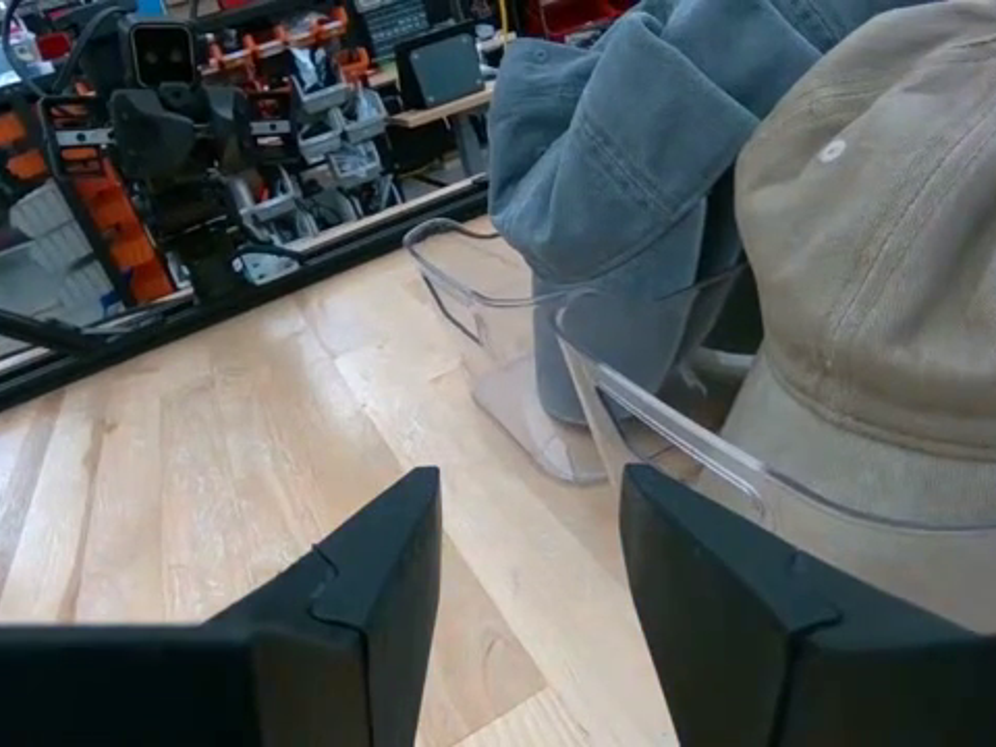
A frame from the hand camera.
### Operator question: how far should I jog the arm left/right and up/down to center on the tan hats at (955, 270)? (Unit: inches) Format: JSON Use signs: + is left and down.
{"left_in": -4.9, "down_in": -0.8}

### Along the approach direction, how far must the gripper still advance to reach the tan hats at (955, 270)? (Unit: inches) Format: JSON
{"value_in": 3.3}

